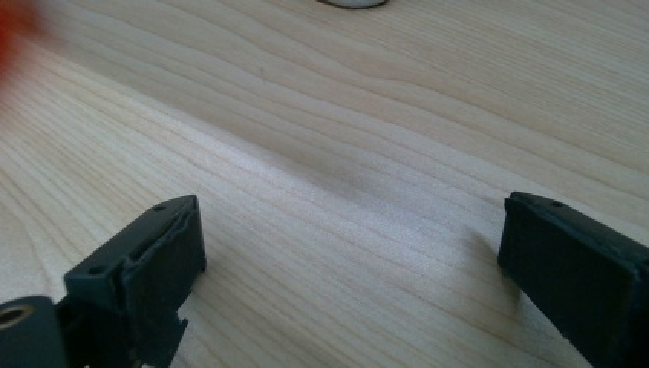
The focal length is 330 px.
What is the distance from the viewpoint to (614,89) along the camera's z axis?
134 millimetres

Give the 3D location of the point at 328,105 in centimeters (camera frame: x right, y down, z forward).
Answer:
(0.2, -3.0, 12.8)

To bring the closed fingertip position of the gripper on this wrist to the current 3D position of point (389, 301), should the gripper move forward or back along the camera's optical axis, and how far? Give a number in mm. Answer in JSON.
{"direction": "back", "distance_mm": 17}

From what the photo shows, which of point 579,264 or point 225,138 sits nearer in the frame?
point 579,264

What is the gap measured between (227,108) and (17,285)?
84 mm

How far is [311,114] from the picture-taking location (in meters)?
0.126

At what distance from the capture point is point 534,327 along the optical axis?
92 millimetres

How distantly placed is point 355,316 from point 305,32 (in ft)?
0.389

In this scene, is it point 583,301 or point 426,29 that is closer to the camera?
point 583,301

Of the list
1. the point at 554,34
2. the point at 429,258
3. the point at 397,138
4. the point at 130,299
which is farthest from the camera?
the point at 554,34

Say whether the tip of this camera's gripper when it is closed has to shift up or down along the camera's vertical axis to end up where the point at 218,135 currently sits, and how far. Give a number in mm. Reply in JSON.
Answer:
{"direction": "up", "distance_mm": 24}

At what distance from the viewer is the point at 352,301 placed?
95 millimetres

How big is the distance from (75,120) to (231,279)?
3.47 inches

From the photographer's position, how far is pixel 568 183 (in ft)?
0.374

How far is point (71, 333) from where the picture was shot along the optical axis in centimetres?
5.2

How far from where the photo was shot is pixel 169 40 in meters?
0.144

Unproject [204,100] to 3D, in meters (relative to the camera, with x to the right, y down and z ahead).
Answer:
(-0.046, -0.032, 0.129)

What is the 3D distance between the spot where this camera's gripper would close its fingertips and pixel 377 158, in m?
0.019

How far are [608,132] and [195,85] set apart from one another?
160 millimetres

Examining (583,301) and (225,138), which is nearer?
(583,301)

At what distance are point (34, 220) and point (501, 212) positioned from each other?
0.495ft

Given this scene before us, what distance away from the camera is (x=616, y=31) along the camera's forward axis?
0.150 meters

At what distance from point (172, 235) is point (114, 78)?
99 millimetres

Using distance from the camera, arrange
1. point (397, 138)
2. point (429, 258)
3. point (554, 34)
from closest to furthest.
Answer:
point (429, 258)
point (397, 138)
point (554, 34)

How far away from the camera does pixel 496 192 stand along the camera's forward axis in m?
0.112

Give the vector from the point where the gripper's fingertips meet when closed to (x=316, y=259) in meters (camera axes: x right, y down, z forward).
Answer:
(-0.011, 0.016, -0.012)

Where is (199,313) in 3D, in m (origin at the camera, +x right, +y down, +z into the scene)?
(-0.035, 0.036, 0.093)
